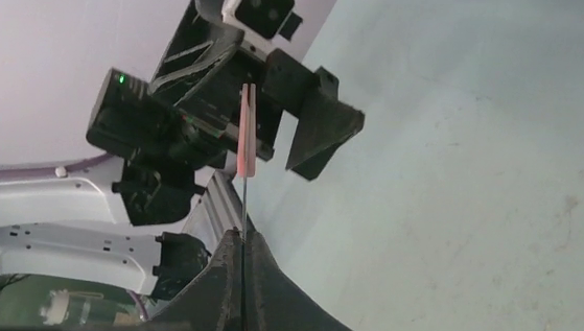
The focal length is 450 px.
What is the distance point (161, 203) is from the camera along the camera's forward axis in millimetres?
423

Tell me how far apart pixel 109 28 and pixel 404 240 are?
0.559 meters

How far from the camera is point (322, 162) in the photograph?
31.2 centimetres

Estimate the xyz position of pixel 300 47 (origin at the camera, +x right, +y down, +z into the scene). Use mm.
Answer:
(13, -211, 827)

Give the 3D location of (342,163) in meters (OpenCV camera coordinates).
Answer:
(0.061, -0.002, 0.577)

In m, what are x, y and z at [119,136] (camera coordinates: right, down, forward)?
(-0.147, -0.025, 0.372)

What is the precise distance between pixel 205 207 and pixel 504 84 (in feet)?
1.963

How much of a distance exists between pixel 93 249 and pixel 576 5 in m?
0.536

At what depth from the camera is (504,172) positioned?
395mm

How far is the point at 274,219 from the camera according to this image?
65.7cm

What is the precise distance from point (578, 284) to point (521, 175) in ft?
0.313

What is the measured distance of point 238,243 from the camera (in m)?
0.130

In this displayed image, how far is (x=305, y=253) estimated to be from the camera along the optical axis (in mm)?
571

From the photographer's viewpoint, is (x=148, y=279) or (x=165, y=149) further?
(x=148, y=279)

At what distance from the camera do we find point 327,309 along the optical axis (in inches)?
19.75

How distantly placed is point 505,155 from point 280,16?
22.4 cm

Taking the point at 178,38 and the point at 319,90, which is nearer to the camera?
the point at 178,38

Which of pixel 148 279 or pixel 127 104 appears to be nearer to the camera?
pixel 127 104

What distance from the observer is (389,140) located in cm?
52.3

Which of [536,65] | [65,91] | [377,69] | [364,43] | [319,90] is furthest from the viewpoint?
[65,91]

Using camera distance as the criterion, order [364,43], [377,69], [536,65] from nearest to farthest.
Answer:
1. [536,65]
2. [377,69]
3. [364,43]

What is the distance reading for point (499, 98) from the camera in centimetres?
42.6
